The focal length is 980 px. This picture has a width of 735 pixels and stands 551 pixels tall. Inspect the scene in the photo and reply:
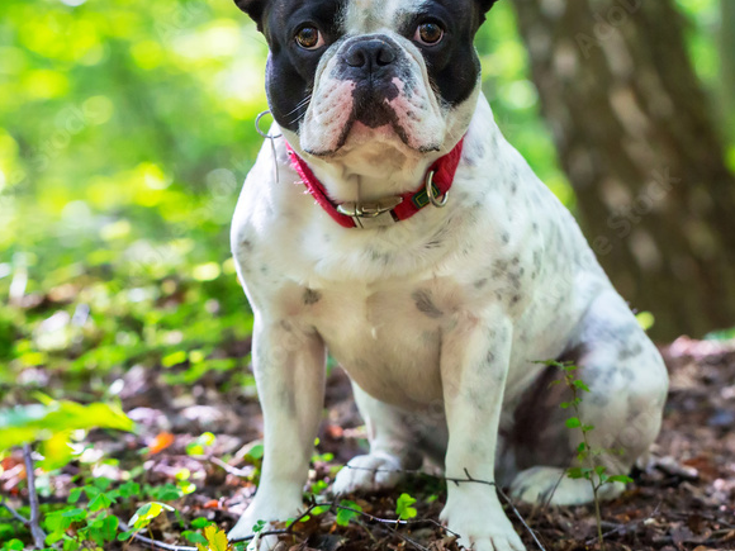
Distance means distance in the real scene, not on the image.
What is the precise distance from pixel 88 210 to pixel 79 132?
694 cm

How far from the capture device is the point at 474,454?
3261mm

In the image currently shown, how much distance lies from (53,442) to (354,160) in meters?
1.45

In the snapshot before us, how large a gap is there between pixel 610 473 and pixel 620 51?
4.31 m

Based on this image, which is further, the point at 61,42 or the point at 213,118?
the point at 213,118

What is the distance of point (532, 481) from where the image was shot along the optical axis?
146 inches

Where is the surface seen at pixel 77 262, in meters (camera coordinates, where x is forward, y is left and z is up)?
(6.62, 1.98, 0.09)

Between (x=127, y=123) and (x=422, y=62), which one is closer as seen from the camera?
(x=422, y=62)

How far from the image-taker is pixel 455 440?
3.28 metres

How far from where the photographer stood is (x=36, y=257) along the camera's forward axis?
22.1 feet

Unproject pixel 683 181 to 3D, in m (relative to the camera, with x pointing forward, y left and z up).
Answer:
(7.34, -2.31, 0.69)

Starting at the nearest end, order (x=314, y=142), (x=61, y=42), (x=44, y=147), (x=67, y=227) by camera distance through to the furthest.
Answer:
1. (x=314, y=142)
2. (x=67, y=227)
3. (x=61, y=42)
4. (x=44, y=147)

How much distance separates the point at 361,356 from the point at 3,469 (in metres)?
1.64

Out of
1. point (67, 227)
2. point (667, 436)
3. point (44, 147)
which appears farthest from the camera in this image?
point (44, 147)

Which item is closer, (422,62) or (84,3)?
(422,62)

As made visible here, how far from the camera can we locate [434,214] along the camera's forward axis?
313 cm

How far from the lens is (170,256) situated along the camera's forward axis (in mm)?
6664

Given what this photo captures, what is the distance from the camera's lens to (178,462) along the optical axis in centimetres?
402

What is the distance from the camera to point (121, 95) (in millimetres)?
16570

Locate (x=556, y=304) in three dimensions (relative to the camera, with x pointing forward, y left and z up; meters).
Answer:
(3.70, -0.70, -0.11)

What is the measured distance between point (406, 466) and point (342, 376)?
66.1 inches

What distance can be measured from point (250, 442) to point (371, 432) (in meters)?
0.63

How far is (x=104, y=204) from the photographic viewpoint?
8752 mm
